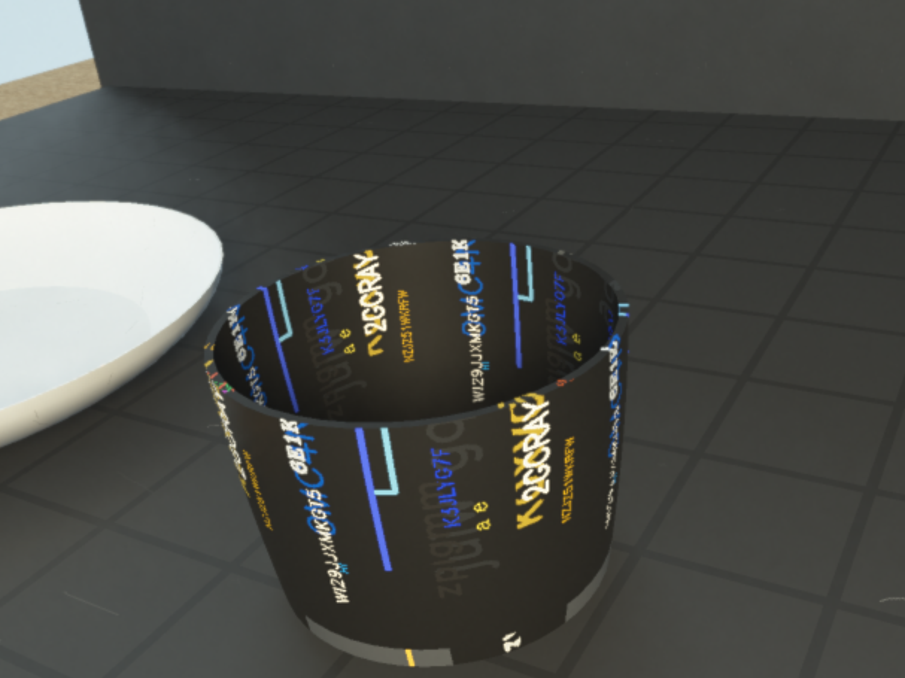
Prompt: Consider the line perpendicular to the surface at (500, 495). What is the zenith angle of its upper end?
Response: 86 degrees

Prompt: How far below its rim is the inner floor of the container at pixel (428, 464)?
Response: 7.9cm

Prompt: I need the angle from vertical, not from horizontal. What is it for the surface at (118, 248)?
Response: 55 degrees

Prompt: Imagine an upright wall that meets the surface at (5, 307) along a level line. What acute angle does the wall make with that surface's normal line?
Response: 0 degrees

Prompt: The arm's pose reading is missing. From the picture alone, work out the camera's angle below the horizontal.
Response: 27 degrees

